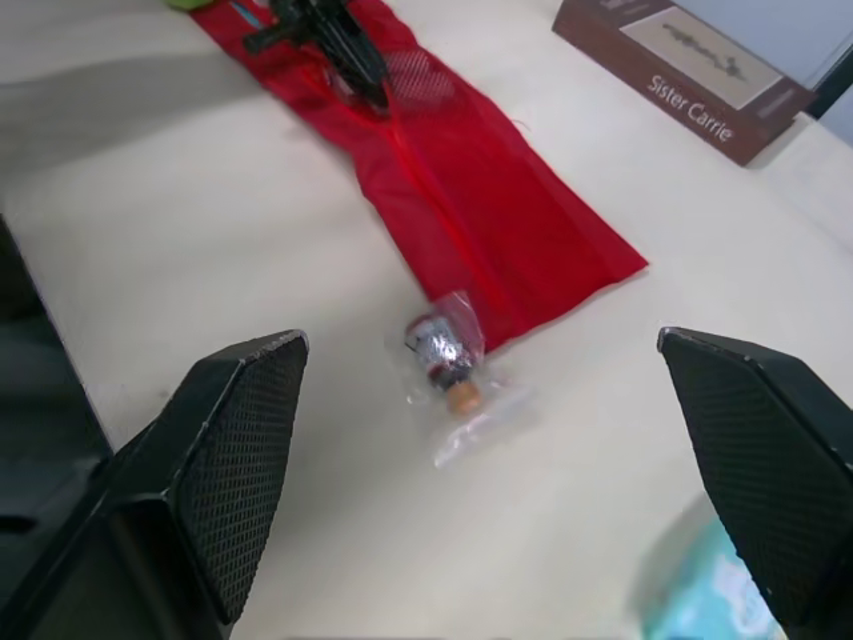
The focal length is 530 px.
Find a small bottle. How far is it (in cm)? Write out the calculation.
Position in the image: (448, 363)
Edge pixels: (419, 319), (477, 407)
Size in the image = √((477 − 419)² + (407 − 319)²) = 105 px
True size ≈ 6.3 cm
Depth = focal length × true size / size in the image = 530 × 6.3 / 105 = 31.8 cm
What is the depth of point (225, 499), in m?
0.066
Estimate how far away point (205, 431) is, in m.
0.064
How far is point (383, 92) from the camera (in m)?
0.405
